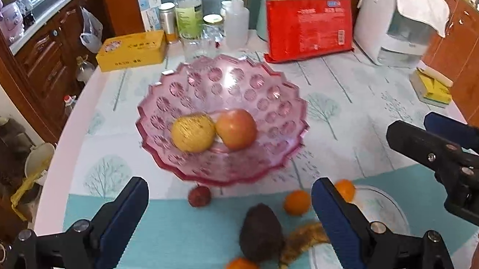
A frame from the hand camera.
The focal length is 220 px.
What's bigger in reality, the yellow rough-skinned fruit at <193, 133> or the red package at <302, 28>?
the red package
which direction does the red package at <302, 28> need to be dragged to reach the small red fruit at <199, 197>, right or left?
left
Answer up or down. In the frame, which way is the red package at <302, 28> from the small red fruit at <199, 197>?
up
